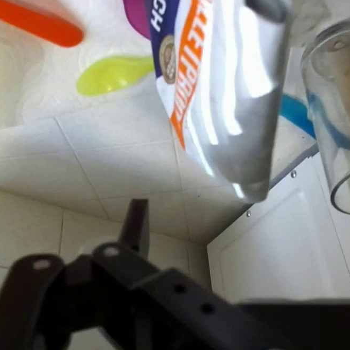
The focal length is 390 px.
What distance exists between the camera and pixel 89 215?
1.762 ft

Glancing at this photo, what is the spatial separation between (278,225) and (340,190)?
19.2 cm

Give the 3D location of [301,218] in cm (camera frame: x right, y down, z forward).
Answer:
(13.3, 4.6, 41.1)

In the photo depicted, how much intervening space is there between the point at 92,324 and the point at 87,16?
0.732ft

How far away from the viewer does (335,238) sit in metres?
0.360

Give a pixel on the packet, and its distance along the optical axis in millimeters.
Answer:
[231,82], 122 millimeters

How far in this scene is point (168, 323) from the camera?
86 millimetres

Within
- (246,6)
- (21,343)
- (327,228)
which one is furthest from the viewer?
(327,228)

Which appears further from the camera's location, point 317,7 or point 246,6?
point 317,7

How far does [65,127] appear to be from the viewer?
14.92 inches

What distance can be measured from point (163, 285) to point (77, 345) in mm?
405

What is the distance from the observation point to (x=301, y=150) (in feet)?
1.407

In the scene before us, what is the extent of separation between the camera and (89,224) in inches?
20.90

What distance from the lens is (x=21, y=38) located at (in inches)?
10.93

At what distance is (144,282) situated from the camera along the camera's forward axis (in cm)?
9.4

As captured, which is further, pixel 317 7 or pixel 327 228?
pixel 327 228

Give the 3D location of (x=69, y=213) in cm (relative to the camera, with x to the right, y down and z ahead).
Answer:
(-14.1, 5.1, 51.8)

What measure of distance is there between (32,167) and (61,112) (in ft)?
0.375
